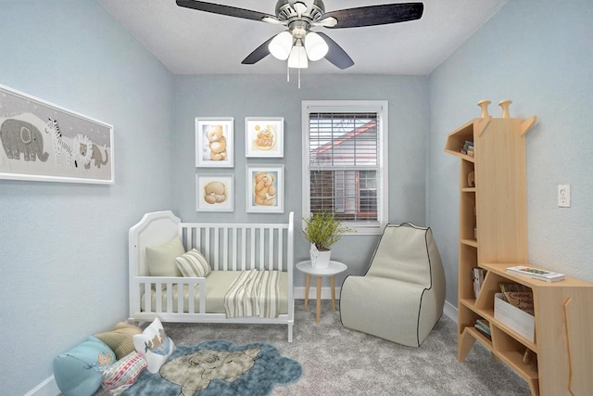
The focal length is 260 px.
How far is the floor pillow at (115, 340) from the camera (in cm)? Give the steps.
Endpoints: (94, 336), (141, 330)
Actual size: about 31.9 cm
Size in the image = sqrt((141 - 94)^2 + (336 - 330)^2) = 47 px
Depth = focal length * actual size / size in the image = 260 * 31.9 / 47 = 176.5 cm
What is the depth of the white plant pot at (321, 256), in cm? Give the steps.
Endpoints: (314, 243), (314, 268)
Actual size: about 23.7 cm
Size in the image = 268 - 243 = 25 px
Depth = focal length * actual size / size in the image = 260 * 23.7 / 25 = 246.5 cm
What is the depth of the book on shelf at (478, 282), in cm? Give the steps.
Endpoints: (481, 268), (475, 297)
Actual size: about 20.6 cm
Size in the image = sqrt((481 - 475)^2 + (297 - 268)^2) = 30 px
Depth = focal length * actual size / size in the image = 260 * 20.6 / 30 = 178.5 cm
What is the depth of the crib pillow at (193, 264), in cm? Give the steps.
Endpoints: (190, 249), (204, 277)
Actual size: about 28.0 cm
Size in the image = sqrt((204 - 190)^2 + (277 - 249)^2) = 31 px
Depth = focal length * actual size / size in the image = 260 * 28.0 / 31 = 234.8 cm
